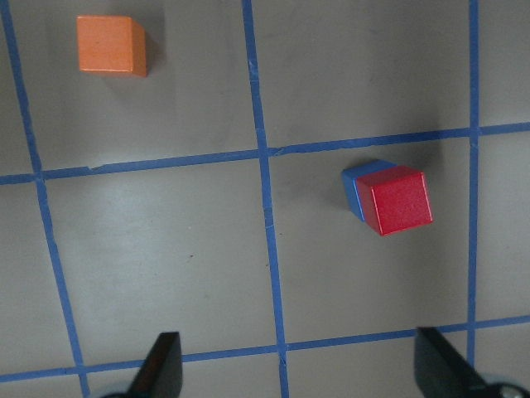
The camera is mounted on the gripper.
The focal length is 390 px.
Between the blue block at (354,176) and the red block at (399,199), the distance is 6 centimeters.
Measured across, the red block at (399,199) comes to 6 centimeters.
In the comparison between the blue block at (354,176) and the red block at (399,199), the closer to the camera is the red block.
